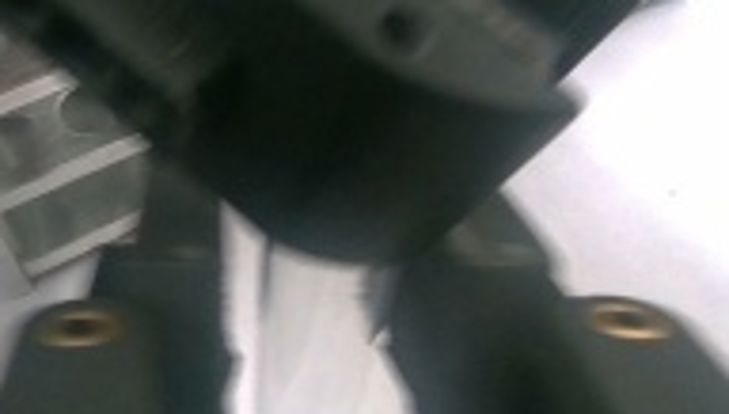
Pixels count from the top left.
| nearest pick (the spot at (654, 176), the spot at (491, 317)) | the spot at (491, 317) |
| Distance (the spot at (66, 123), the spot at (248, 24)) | 14.6 centimetres |
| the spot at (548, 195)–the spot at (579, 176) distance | 1.1 centimetres |
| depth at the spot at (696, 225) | 23.8 centimetres |
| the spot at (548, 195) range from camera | 24.3 centimetres |
